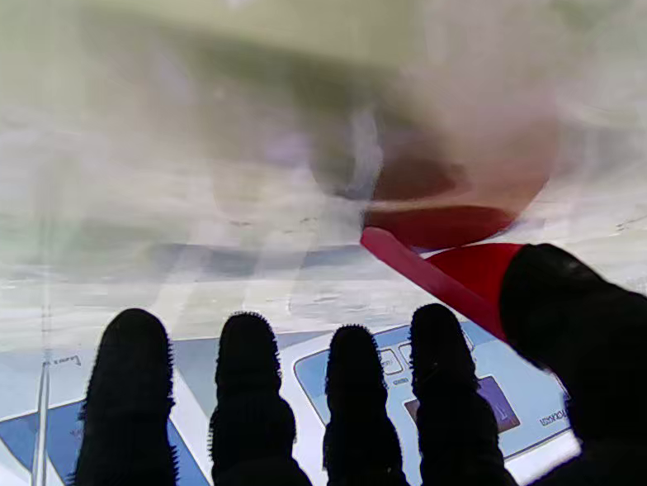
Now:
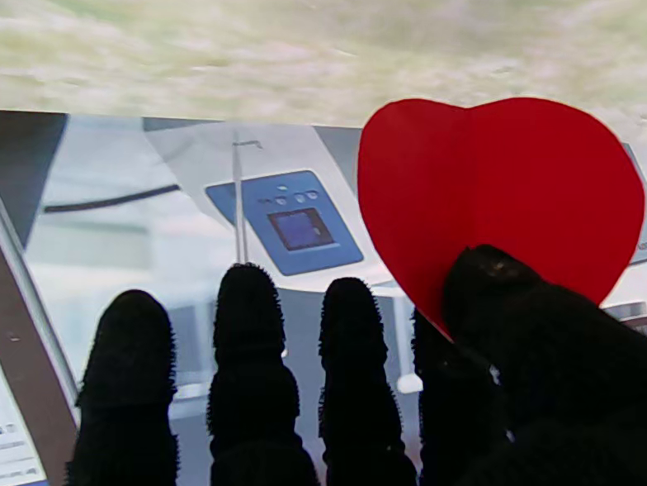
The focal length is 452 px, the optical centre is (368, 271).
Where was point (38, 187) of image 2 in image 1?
out of view
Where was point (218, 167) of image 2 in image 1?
[17, 395]
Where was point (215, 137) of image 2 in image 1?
[21, 357]
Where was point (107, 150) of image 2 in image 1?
out of view
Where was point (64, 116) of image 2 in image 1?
out of view
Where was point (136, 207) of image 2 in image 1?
out of view
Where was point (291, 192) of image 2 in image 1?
hidden
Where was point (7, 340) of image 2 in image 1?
out of view
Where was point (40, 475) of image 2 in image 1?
out of view
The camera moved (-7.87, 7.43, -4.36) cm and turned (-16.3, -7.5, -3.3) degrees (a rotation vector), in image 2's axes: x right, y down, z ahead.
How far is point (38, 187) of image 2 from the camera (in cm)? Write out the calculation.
Match in image 1: out of view, so can't triangulate
Depth by eye ≈ 37.7 cm
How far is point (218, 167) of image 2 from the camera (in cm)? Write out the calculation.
Match in image 1: (17, 395)
Lens distortion: small
Corrected for the turn = (17, 395) rotated by (16.3, 7.5, 3.3) degrees = (109, 242)
Shift in x = 109 − 218 = -109 px
Pixels from centre = 109 − 368 = -259 px
Depth = (focal length × move right − pixels from centre × move ahead) / shift = (452 × (-7.87) − (-259) × (-4.36)) / (-109) = (-3557.24 − 1129.24) / (-109) = -4686.48 / (-109) = 43.0 cm
